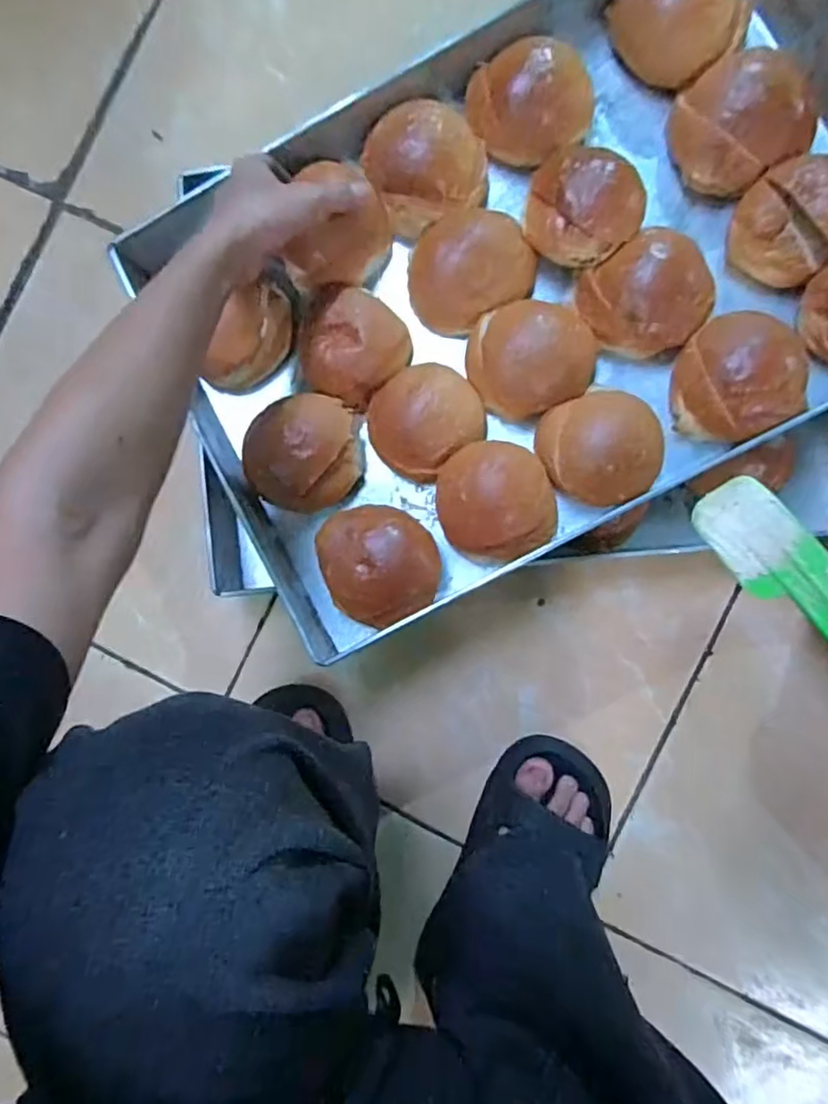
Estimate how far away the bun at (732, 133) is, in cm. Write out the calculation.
Endpoints: (673, 164), (804, 76)
True span: about 13.2 cm
Span in pixels = sqrt((804 - 673)^2 + (164 - 76)^2) = 158 px
Focal length: about 600 px
Distance from the camera = focal length * true span / span in pixels = 600 * 13.2 / 158 = 50.1 cm
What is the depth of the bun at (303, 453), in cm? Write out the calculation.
Endpoints: (242, 456), (364, 456)
True span: about 10.5 cm
Span in pixels = 364 - 242 = 122 px
Distance from the camera = focal length * true span / span in pixels = 600 * 10.5 / 122 = 51.6 cm
